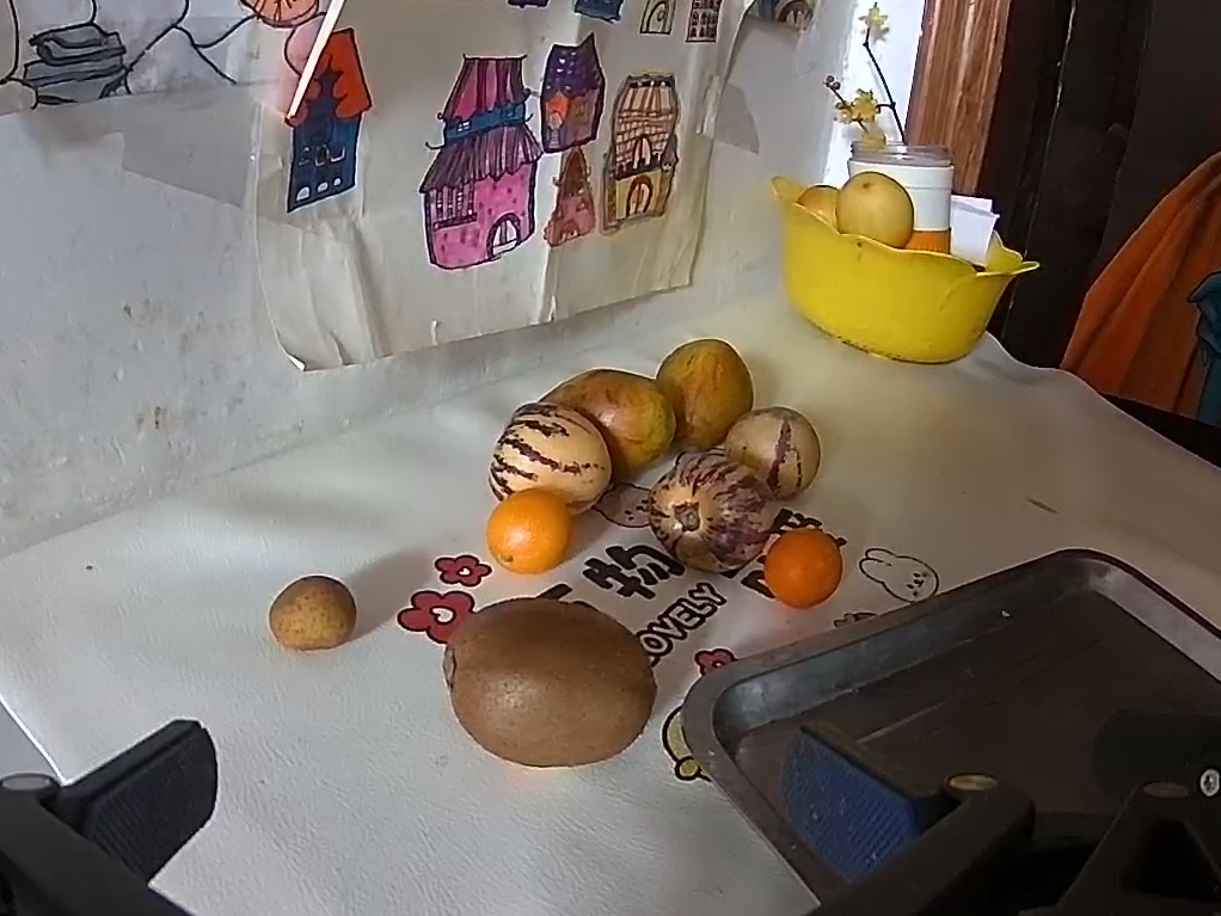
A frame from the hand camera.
- Of the two, the brown kiwi at column 552, row 682 and the yellow bowl at column 893, row 286, which one is farther back?
- The yellow bowl
- How far into the scene is the small tan round fruit at column 313, row 614, counting from the camera? [centimetres]
- Approx. 29.6 centimetres
- Need depth of the empty metal tray at column 1006, row 644 from the camera. [centimetres]
- Approx. 35.0 centimetres
- What's the grasp width for the small tan round fruit at column 313, row 614? [centimetres]
- Approx. 3.1 centimetres
- Checking: how far is the white printed cloth at column 206, row 644 from my camera right now? [centimetres]
- Approx. 30.4 centimetres
